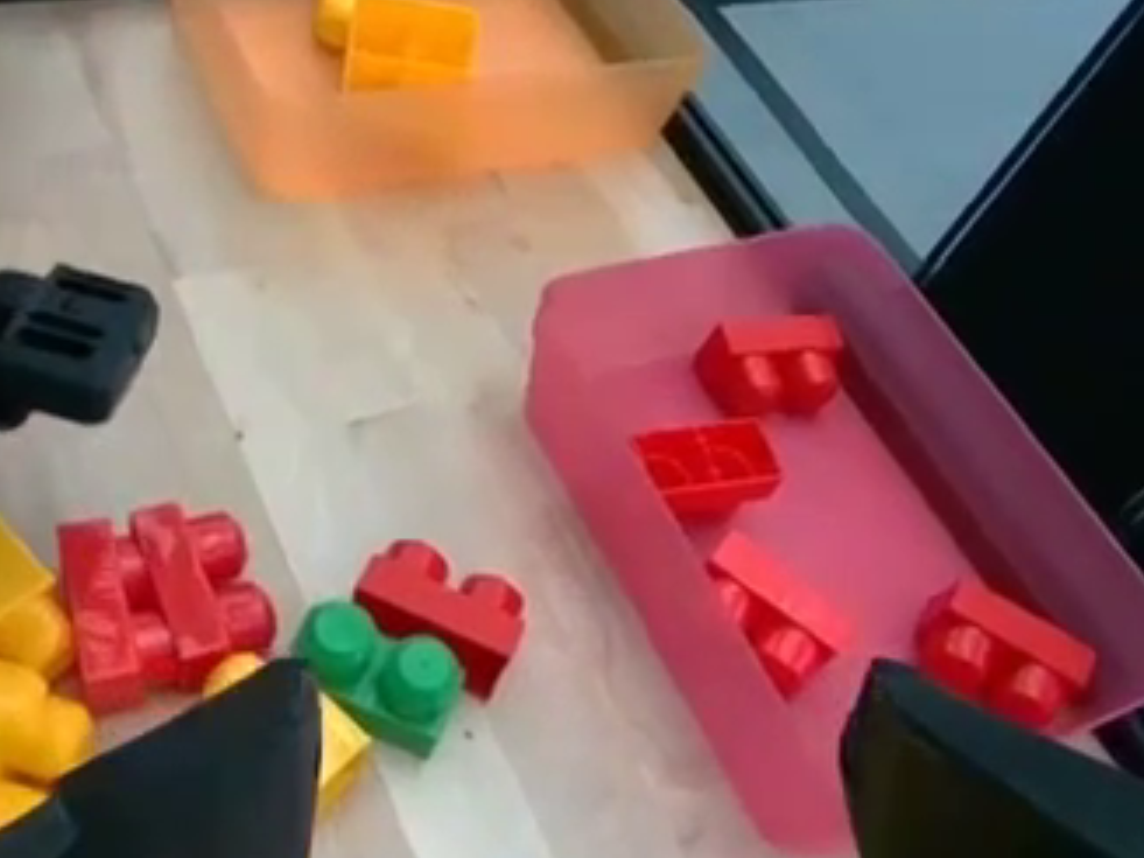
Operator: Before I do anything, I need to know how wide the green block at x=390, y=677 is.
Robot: 32 millimeters
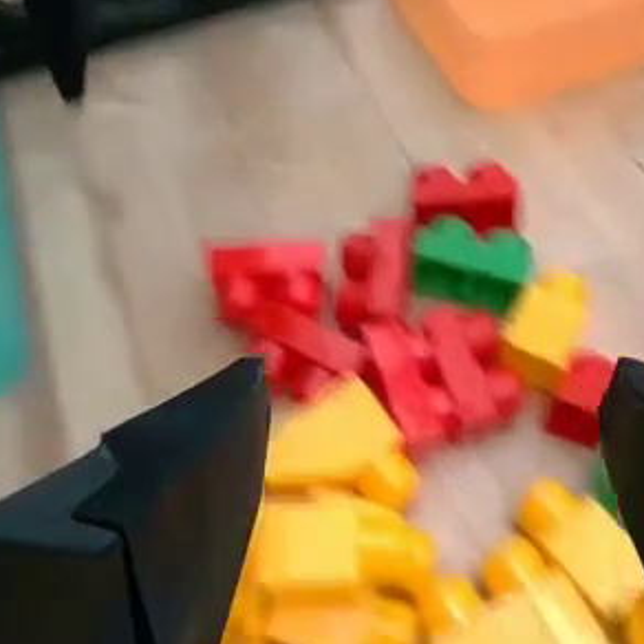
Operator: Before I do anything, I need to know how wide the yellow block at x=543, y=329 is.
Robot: 35 millimeters
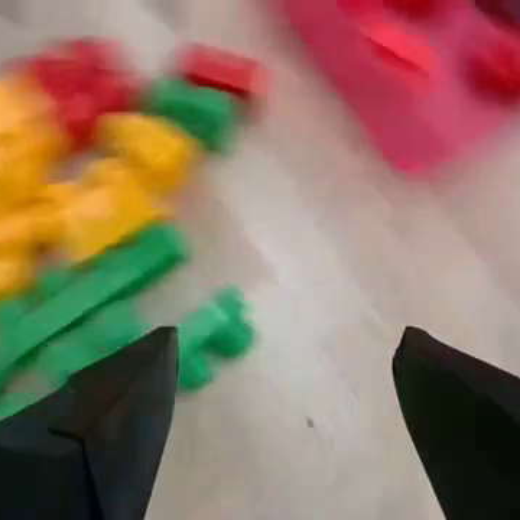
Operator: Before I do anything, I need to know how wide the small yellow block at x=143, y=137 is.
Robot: 38 millimeters
